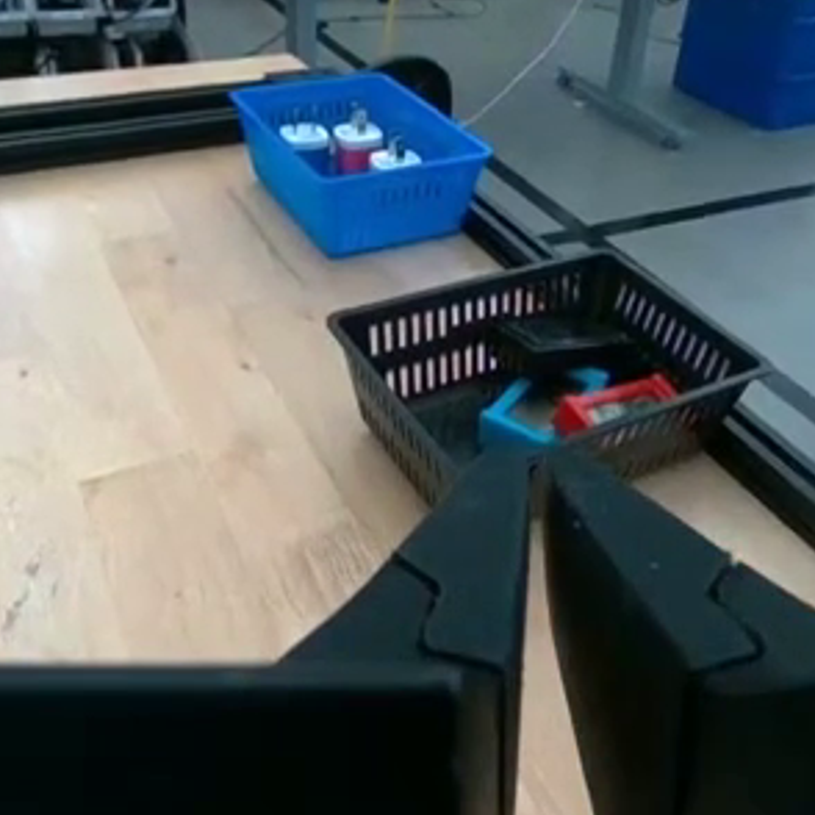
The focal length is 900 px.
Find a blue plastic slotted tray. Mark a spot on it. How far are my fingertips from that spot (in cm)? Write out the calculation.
Where the fingertips would meet: at (530, 479), depth ≈ 10.9 cm
Blue plastic slotted tray: at (367, 212), depth ≈ 51.2 cm
Forward = object depth - fingertip depth = 51.2 - 10.9 = 40.3 cm
Right of the fingertips ≈ -5.3 cm
Down from the fingertips ≈ -8.3 cm
Distance = √(forward² + right² + down²) = √(40.3² + (-5.3)² + (-8.3)²) = 41.5 cm
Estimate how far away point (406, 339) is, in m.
0.406
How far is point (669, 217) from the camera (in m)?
2.496
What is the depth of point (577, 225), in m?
2.428
